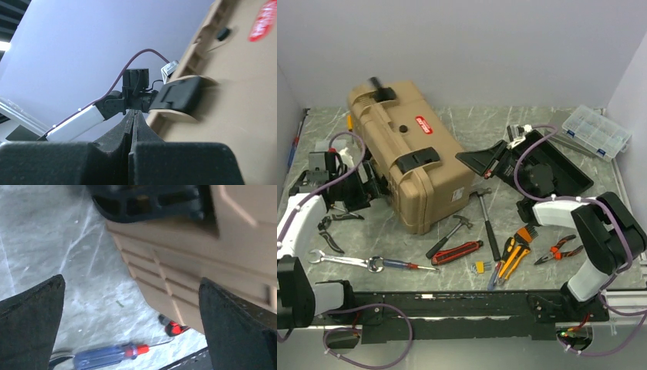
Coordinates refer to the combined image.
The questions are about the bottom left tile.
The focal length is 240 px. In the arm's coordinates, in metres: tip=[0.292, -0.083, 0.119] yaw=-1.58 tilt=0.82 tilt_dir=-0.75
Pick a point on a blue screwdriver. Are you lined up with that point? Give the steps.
Blue screwdriver: pixel (101, 357)
Spot straight below the gripper: (69, 241)
Offset right in the picture ≈ 0.023 m
Offset up in the picture ≈ -0.149 m
Picture right, in the arm's axes = (cos(yaw), sin(yaw)) = (cos(-1.58), sin(-1.58)) = (-0.009, -1.000)
Picture up, in the arm's axes = (-sin(yaw), cos(yaw)) = (1.000, -0.009)
Move = offset right * picture right + offset up * picture up = 0.023 * (-0.009, -1.000) + (-0.149) * (1.000, -0.009) = (-0.149, -0.022) m
Target = tip + move = (0.292, -0.083) + (-0.149, -0.022) = (0.143, -0.105) m
Length of the move = sqrt((-0.149)^2 + (-0.022)^2) = 0.151 m
Lined up (within 0.02 m)? 0.151 >= 0.02, so no
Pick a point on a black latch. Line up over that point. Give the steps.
Black latch: pixel (151, 201)
Spot straight below the gripper: (69, 241)
Offset right in the picture ≈ 0.010 m
Offset up in the picture ≈ 0.049 m
Picture right, in the arm's axes = (cos(yaw), sin(yaw)) = (cos(-1.58), sin(-1.58)) = (-0.009, -1.000)
Picture up, in the arm's axes = (-sin(yaw), cos(yaw)) = (1.000, -0.009)
Move = offset right * picture right + offset up * picture up = 0.010 * (-0.009, -1.000) + 0.049 * (1.000, -0.009) = (0.049, -0.010) m
Target = tip + move = (0.292, -0.083) + (0.049, -0.010) = (0.341, -0.093) m
Length of the move = sqrt(0.049^2 + (-0.010)^2) = 0.050 m
Lined up to begin with (within 0.02 m)? 0.050 >= 0.02, so no
